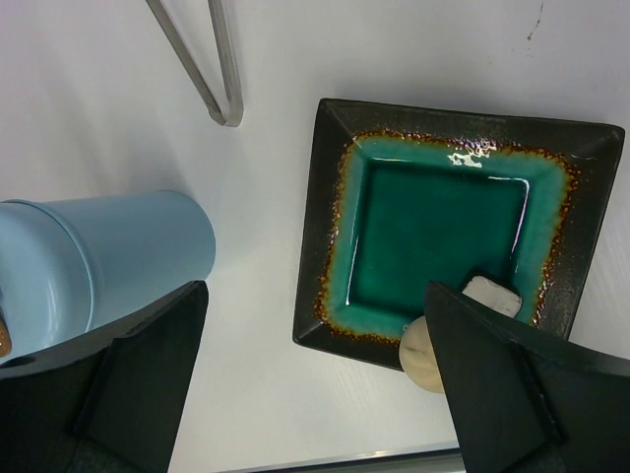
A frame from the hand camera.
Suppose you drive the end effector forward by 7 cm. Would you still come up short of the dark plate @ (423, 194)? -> Yep.
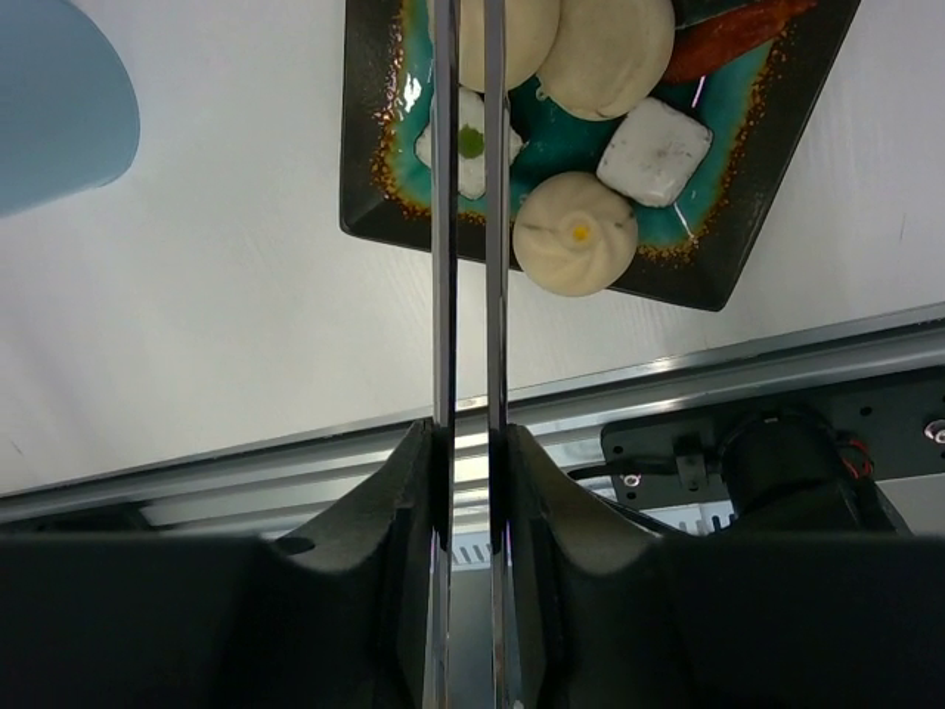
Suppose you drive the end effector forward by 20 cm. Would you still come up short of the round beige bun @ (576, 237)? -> Nope.
